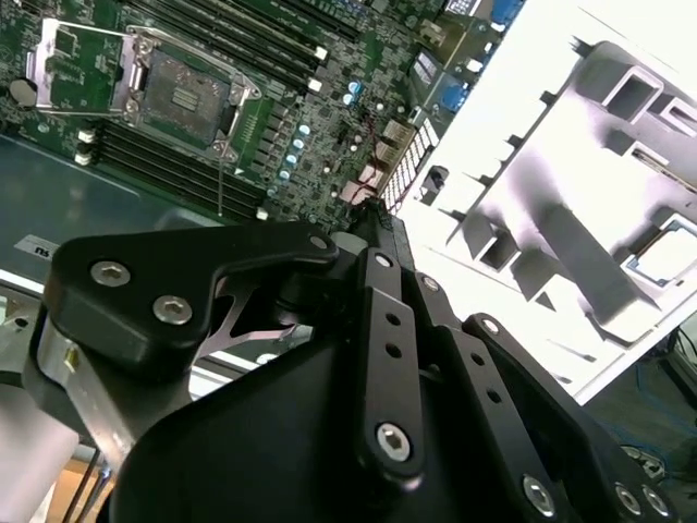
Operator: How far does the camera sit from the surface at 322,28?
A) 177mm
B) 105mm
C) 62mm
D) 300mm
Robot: D
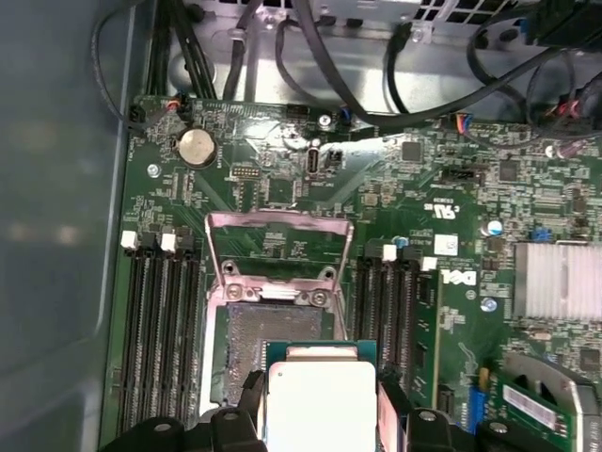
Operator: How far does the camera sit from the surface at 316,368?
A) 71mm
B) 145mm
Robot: B
